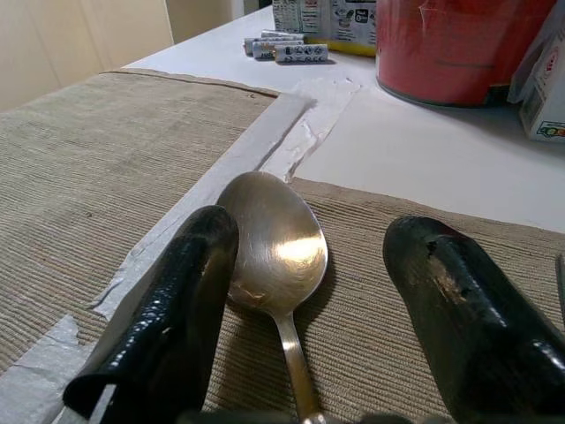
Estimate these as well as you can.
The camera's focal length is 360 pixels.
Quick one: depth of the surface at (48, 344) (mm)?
~103mm
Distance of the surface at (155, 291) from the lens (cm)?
~6.5cm
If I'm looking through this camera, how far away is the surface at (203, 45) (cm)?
~35.8cm
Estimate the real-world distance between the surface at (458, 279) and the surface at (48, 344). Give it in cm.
~11.1cm
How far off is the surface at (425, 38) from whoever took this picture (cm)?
~21.2cm
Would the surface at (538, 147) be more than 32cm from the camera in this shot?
no
